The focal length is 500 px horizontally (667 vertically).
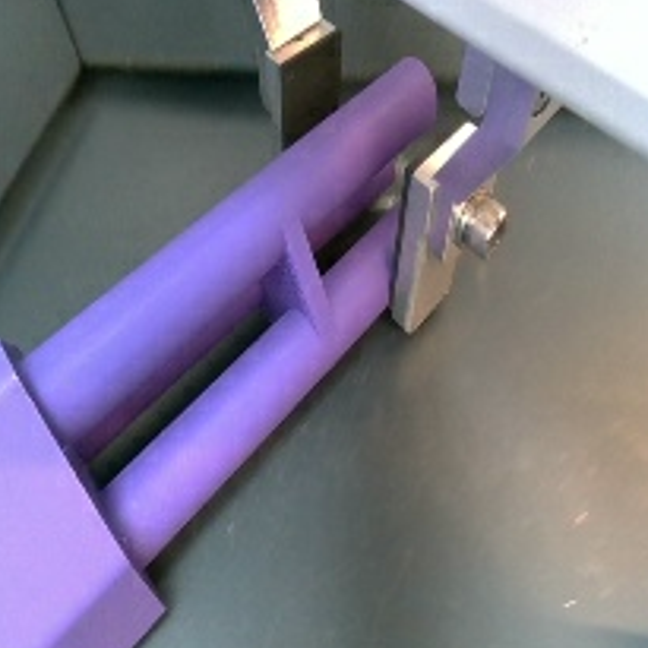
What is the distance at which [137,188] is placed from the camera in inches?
7.07

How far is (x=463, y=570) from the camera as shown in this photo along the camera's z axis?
4.43 inches

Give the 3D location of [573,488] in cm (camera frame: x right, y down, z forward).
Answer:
(6.1, 3.0, 12.0)

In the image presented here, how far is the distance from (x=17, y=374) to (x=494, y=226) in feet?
0.35

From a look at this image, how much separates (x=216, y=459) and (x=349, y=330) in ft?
0.15

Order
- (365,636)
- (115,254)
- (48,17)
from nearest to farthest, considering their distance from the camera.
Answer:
(365,636)
(115,254)
(48,17)

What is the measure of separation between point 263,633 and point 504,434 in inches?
2.75

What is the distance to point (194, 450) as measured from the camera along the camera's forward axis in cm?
12.0

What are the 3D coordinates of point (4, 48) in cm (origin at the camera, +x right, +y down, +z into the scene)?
(-11.7, -7.6, 18.2)

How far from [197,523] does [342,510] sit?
0.118 ft

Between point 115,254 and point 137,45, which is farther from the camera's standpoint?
point 137,45

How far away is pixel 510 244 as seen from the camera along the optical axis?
0.518 ft

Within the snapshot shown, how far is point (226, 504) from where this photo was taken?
0.12 m

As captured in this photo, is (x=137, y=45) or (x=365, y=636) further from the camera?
(x=137, y=45)

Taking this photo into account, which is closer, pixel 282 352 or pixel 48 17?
pixel 282 352

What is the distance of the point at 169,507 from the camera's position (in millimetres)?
117

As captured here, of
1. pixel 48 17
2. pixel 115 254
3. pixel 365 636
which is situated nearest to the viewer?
pixel 365 636

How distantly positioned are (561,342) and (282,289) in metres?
0.08

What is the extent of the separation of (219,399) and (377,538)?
0.05m

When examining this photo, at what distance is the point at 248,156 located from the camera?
0.18m

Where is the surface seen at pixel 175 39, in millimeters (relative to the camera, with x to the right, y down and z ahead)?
(-59, -84, 196)

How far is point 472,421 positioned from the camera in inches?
5.11

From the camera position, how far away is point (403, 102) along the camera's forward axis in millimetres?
154
